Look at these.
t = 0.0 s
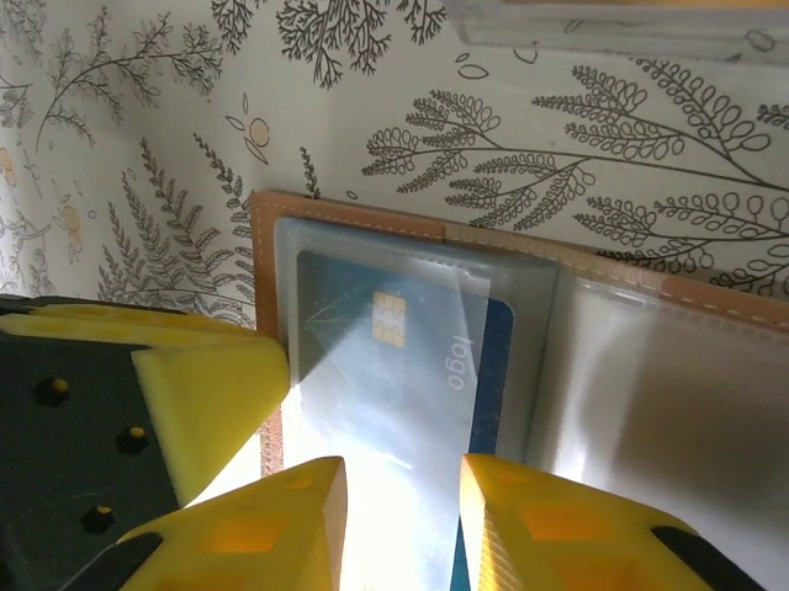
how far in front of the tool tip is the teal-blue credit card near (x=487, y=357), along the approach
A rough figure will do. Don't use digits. eight millimetres
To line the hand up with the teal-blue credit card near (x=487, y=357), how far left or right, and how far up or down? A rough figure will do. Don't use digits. right: sixteen millimetres; up: twenty-three millimetres
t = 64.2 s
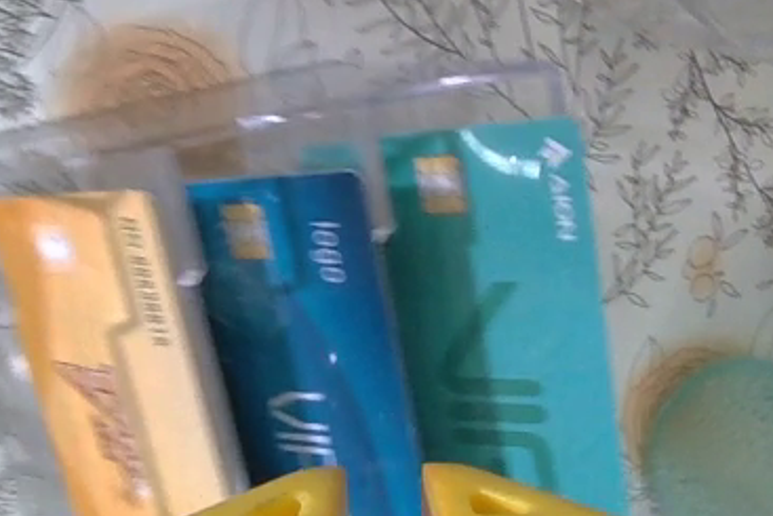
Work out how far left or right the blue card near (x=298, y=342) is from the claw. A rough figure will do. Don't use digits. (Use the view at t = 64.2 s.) left: sixteen millimetres
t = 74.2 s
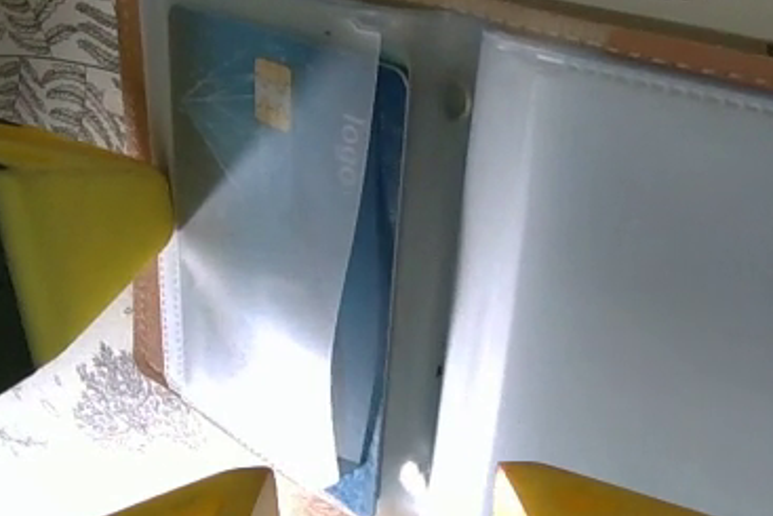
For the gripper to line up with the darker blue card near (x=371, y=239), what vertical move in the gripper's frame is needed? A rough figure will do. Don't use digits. up: five millimetres
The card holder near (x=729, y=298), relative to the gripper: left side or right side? right
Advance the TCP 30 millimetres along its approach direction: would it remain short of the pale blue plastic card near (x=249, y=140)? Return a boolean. true
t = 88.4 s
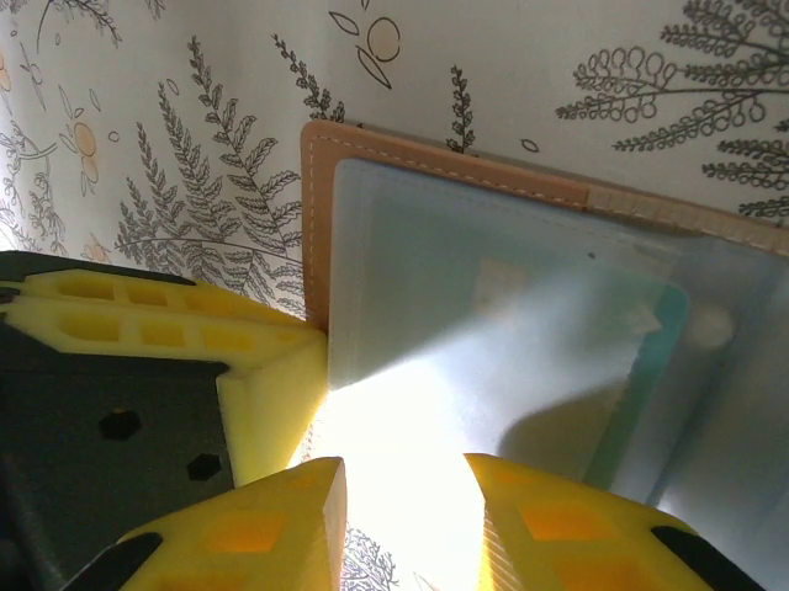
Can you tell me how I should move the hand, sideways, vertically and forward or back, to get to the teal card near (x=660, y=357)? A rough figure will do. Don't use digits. right: thirty-eight millimetres; up: thirty-three millimetres; back: nine millimetres
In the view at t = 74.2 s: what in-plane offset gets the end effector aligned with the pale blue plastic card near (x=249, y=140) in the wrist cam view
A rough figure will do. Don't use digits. left: twenty-four millimetres; up: seventeen millimetres
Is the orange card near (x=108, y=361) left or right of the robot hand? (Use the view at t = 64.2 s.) left
